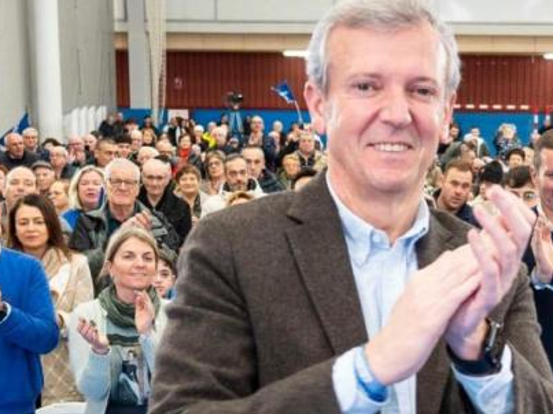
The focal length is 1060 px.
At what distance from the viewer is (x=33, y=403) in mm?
3783

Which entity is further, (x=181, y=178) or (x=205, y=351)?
(x=181, y=178)

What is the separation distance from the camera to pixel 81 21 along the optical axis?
20036mm

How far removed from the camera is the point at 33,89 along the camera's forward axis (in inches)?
712

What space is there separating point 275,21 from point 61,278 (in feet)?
55.3

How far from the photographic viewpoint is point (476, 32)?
20.6 meters

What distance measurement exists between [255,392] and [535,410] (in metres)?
0.32

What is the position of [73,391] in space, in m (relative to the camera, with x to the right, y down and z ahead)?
(-0.91, 0.83, 4.77)

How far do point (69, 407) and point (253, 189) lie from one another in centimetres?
394

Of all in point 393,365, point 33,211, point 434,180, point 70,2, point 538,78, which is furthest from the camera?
point 538,78

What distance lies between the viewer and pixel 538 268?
3.16 m

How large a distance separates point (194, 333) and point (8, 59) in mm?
16579

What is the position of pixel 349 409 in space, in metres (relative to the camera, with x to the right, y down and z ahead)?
(0.08, 0.21, 1.11)

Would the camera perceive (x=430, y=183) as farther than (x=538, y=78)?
No

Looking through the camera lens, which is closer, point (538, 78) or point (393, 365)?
point (393, 365)

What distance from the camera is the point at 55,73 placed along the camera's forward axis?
17768 millimetres

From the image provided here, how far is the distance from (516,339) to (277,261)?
33 centimetres

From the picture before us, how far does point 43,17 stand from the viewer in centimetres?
1754

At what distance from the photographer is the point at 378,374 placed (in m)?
1.09

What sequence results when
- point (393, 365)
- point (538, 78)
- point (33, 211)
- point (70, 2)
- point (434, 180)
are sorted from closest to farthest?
point (393, 365) < point (33, 211) < point (434, 180) < point (70, 2) < point (538, 78)

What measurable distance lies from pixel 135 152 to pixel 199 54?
458 inches

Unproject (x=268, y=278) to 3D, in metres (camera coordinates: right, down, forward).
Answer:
(-0.01, 0.08, 1.25)

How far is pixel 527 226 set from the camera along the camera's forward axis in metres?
1.12
